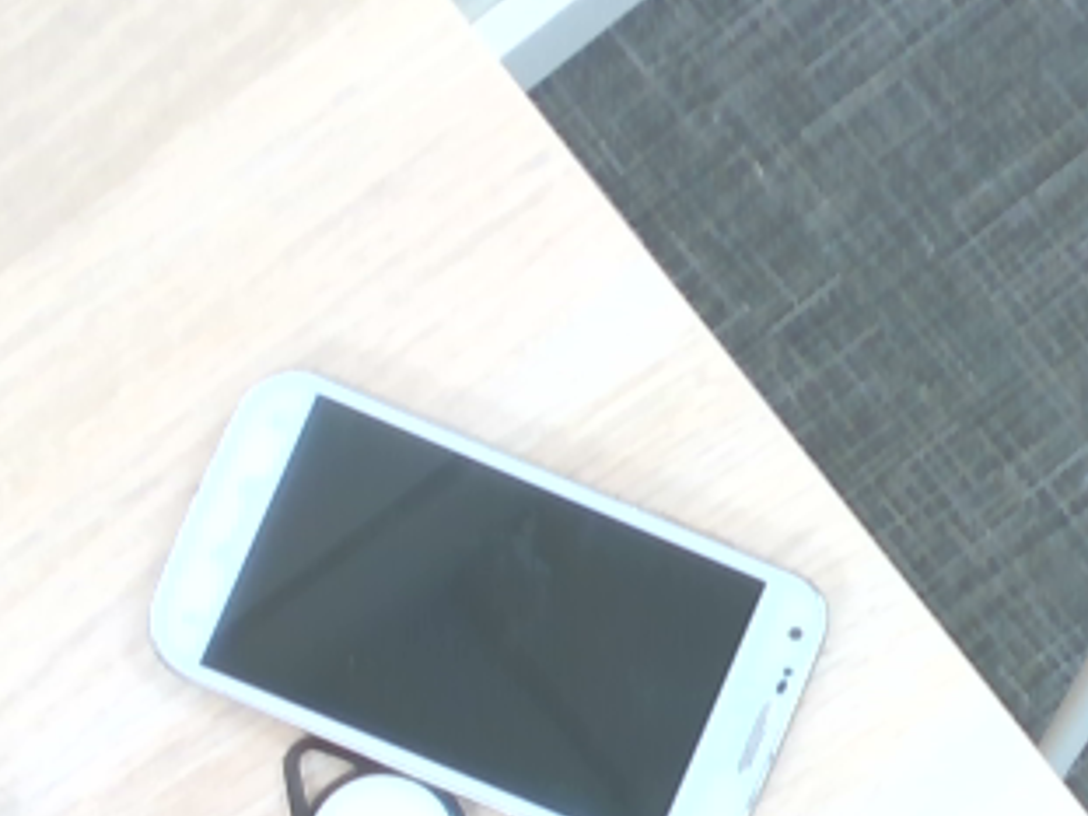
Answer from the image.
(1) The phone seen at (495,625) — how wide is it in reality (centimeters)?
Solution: 7.0 cm.
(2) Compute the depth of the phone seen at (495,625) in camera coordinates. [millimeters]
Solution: 439 mm.
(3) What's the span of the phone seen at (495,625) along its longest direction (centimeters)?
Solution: 13.1 cm.
